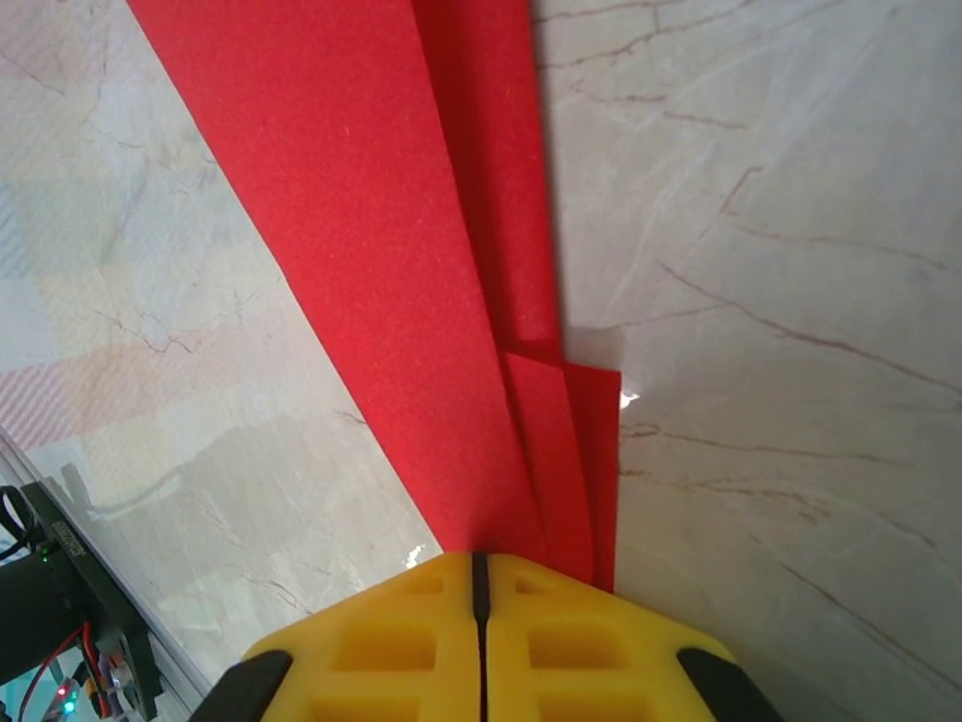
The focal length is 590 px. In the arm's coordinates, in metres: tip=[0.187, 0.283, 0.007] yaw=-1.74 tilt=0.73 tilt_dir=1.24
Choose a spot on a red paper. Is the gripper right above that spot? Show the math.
Red paper: pixel (308, 97)
Spot straight below the gripper: (493, 577)
Offset right in the image ≈ -0.033 m
Offset up in the image ≈ 0.073 m
Image right, in the arm's axes = (cos(yaw), sin(yaw)) = (cos(-1.74), sin(-1.74)) = (-0.168, -0.986)
Image up, in the arm's axes = (-sin(yaw), cos(yaw)) = (0.986, -0.168)
Move = offset right * image right + offset up * image up = -0.033 * (-0.168, -0.986) + 0.073 * (0.986, -0.168) = (0.078, 0.020) m
New position = tip + move = (0.187, 0.283) + (0.078, 0.020) = (0.265, 0.303) m
Distance to move = sqrt(0.078^2 + 0.020^2) = 0.081 m
Lined up (within 0.02 m)? 0.081 >= 0.02, so no
